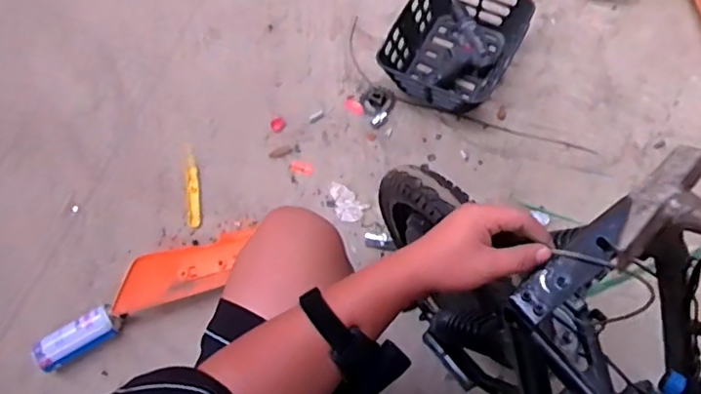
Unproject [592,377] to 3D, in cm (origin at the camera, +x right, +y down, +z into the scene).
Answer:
(34.5, 25.8, 82.6)

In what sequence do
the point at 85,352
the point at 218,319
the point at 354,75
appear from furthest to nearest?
the point at 354,75 > the point at 85,352 > the point at 218,319

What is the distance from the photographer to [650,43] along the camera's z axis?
143.4 centimetres

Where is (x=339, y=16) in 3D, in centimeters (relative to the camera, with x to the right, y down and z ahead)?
(-2.9, -47.1, 150.6)

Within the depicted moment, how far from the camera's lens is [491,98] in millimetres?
1354

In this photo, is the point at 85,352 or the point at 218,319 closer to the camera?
the point at 218,319

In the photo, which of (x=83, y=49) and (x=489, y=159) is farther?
(x=83, y=49)

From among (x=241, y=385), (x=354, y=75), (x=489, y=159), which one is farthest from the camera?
(x=354, y=75)

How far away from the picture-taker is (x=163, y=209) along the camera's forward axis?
1.29 meters

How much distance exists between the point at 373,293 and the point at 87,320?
0.81 meters

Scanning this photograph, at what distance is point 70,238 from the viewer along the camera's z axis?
1.28 metres

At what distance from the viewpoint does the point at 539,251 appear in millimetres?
538

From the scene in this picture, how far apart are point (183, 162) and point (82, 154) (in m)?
0.25

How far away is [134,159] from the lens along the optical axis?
1.36 metres

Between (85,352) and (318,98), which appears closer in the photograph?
(85,352)

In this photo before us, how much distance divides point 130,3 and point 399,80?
0.76 m

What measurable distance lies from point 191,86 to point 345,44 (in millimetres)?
395

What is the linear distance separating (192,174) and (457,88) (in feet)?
2.14

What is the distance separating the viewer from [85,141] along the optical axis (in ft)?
4.48

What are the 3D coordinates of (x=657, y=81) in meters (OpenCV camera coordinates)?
(0.733, -0.276, 1.382)

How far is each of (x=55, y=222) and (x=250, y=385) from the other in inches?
39.14

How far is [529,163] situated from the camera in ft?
4.22

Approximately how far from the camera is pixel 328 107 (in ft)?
4.54
